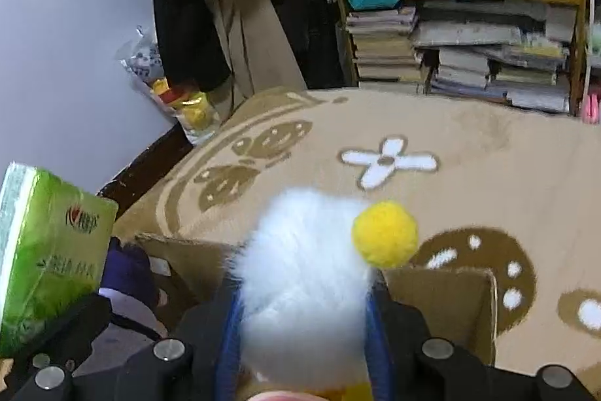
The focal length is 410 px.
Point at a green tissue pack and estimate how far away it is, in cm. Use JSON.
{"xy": [51, 230], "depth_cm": 12.8}
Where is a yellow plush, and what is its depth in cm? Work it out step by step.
Pixel: (386, 230)
Endpoints: (361, 211), (409, 258)
Span in the image = sqrt((409 - 361)**2 + (258 - 211)**2) = 67 px
Physical span ~ 1.7 cm
Distance = focal length * physical span / span in the image = 410 * 1.7 / 67 = 10.4 cm
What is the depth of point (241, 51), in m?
1.151
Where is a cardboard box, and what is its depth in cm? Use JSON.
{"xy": [454, 301], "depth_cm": 21.1}
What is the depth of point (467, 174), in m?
0.397
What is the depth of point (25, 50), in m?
0.885
